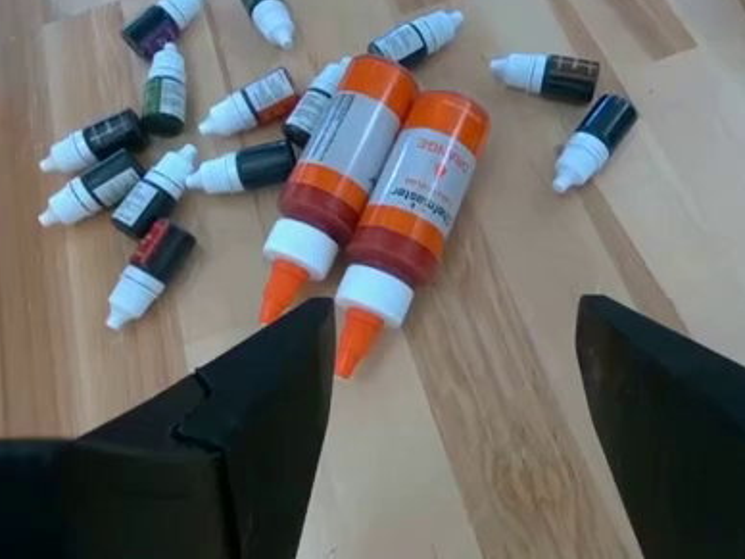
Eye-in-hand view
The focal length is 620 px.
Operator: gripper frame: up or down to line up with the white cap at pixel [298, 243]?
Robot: Down
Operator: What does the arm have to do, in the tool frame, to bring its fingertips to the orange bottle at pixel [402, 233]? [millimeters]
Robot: Left 11 millimeters, down 28 millimeters, forward 120 millimeters
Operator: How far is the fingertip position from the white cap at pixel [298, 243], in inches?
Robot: 5.4 inches
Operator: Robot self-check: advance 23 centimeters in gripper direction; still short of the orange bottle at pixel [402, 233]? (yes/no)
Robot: No
